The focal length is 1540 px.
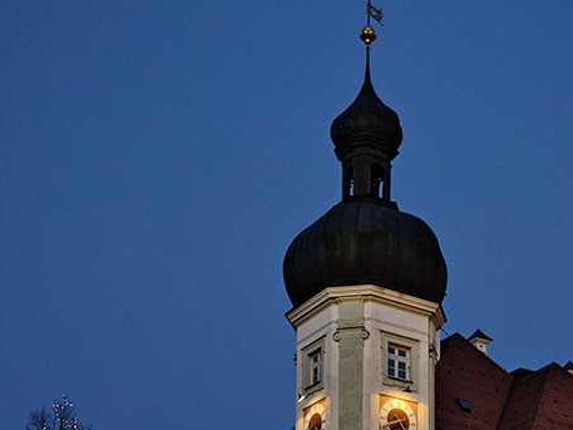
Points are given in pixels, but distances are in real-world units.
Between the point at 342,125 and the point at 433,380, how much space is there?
7630mm

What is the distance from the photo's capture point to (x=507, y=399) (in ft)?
137

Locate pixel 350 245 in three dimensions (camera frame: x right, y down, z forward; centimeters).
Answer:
(163, 77, 3932)

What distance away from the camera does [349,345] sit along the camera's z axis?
126ft

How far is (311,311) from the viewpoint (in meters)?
39.7

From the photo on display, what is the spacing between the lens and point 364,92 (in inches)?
1694

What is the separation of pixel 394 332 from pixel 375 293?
1.13 metres

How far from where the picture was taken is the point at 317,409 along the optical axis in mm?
38945

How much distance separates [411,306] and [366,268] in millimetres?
1555

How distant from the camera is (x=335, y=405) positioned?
3802 centimetres

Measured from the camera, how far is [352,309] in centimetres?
3881

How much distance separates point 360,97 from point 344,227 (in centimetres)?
483

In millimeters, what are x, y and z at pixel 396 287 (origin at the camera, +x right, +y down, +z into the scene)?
(2824, 1859, 39295)

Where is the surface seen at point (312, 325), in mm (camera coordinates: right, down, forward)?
(677, 2855, 39769)

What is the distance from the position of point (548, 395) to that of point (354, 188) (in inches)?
299

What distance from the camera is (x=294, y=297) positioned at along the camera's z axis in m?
40.7

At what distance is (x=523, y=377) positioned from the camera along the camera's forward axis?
42.5m
